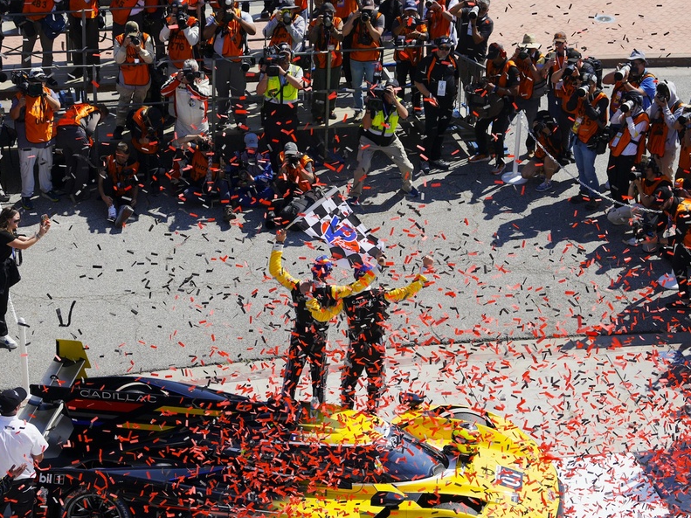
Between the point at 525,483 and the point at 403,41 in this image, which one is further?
the point at 403,41

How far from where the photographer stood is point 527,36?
55.7 ft

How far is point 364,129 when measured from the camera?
15932mm

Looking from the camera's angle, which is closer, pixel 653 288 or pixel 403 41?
pixel 653 288

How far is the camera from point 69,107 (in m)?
16.0

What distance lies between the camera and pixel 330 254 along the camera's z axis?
14.7m

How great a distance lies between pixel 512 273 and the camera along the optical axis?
574 inches

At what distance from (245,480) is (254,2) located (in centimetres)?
1153

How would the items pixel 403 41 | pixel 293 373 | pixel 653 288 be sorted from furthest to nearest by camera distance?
1. pixel 403 41
2. pixel 653 288
3. pixel 293 373

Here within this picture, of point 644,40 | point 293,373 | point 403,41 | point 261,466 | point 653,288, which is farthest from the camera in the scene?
point 644,40

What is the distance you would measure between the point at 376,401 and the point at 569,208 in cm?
522

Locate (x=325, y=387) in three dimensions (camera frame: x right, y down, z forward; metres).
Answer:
(-0.20, 1.26, 12.21)

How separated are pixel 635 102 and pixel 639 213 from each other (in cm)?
147

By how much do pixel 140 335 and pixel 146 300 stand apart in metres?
0.67

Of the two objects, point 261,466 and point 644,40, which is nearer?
point 261,466

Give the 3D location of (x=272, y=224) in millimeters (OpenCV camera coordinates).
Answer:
(-899, -433, 15379)

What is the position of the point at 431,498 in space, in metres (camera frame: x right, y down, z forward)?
(0.67, 1.87, 9.75)

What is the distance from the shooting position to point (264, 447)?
33.2ft

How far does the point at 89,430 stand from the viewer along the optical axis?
10.3 metres

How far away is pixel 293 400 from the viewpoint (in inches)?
451

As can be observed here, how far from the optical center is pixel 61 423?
1036 cm

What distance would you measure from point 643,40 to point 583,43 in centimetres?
111

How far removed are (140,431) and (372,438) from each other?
193 cm
